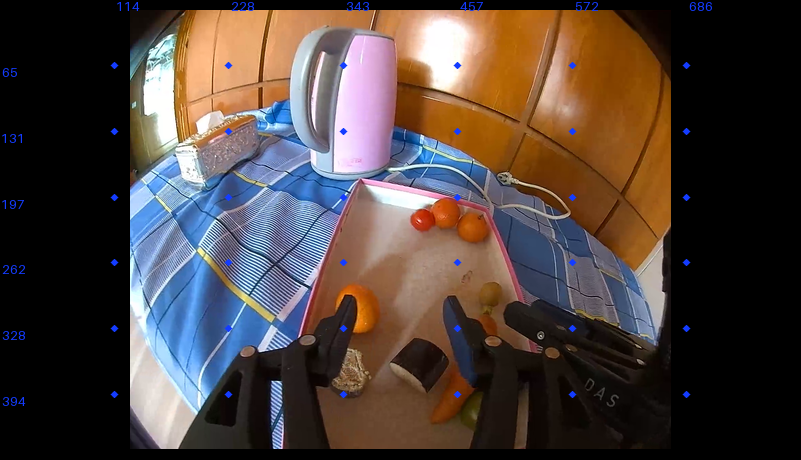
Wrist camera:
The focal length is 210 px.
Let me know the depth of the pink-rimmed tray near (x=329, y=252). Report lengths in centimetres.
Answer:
~17.5 cm
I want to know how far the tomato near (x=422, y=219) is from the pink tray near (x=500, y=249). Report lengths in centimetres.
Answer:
~10.2 cm
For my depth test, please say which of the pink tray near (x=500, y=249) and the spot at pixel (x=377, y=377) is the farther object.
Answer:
the pink tray near (x=500, y=249)
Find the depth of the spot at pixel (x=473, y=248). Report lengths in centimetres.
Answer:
~25.5 cm
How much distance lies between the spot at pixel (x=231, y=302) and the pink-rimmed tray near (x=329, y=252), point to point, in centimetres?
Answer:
~10.9 cm
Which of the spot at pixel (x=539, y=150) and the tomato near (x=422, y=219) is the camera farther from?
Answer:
the spot at pixel (x=539, y=150)
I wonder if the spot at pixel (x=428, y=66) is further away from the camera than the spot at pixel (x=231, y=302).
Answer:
yes
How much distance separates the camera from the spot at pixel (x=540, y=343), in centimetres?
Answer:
~9.0 cm
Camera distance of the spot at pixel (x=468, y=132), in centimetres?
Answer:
~42.9 cm
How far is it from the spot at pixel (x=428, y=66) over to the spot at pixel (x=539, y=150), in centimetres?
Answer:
~31.9 cm
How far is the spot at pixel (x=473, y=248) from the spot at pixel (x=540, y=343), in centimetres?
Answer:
~17.1 cm
